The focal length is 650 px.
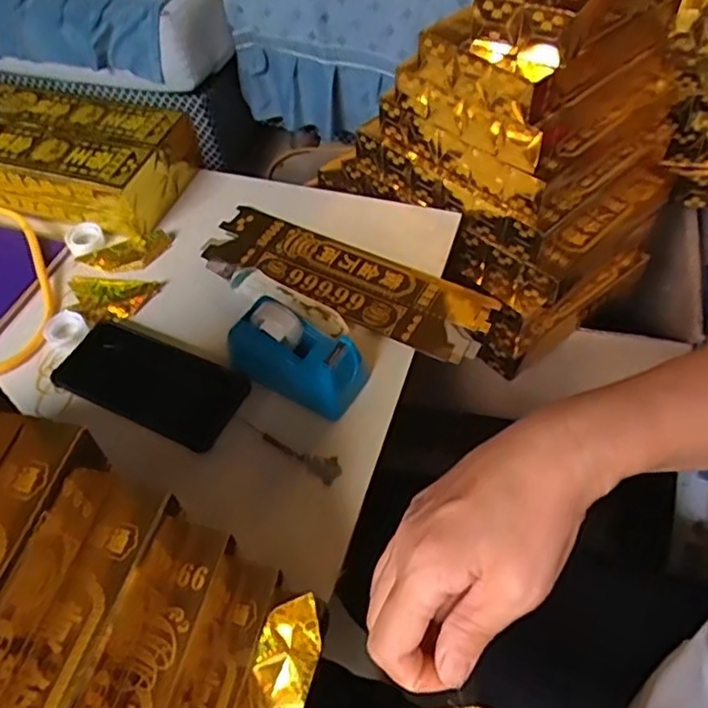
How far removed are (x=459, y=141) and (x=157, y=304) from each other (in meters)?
0.338

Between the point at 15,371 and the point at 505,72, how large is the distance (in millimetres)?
501

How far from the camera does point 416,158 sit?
2.294 ft

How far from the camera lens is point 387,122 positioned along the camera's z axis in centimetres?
70.5

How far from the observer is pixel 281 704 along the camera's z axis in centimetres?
34.4

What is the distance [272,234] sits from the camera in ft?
2.190

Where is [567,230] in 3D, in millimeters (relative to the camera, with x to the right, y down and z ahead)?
(226, -131, 684)

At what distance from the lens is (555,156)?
2.019 feet

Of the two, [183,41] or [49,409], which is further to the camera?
[183,41]

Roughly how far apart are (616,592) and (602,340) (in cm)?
31.7

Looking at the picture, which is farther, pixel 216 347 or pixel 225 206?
pixel 225 206

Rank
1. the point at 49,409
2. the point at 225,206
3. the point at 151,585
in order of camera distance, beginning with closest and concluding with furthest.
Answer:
the point at 151,585, the point at 49,409, the point at 225,206

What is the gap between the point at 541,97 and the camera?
55.6cm

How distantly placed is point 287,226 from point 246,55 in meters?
0.861

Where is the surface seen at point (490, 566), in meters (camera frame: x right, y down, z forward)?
(0.061, 0.095, 0.288)

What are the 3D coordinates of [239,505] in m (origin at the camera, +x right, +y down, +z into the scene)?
(-0.088, 0.117, 0.500)

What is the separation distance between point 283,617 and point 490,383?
20.19 inches

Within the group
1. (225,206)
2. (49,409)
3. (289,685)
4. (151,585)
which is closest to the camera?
(151,585)

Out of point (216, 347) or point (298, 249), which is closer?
point (216, 347)

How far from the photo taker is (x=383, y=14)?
1.189m

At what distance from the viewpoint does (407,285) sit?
61.1cm

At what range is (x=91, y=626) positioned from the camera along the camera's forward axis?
0.878 ft

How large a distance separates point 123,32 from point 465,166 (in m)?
0.881
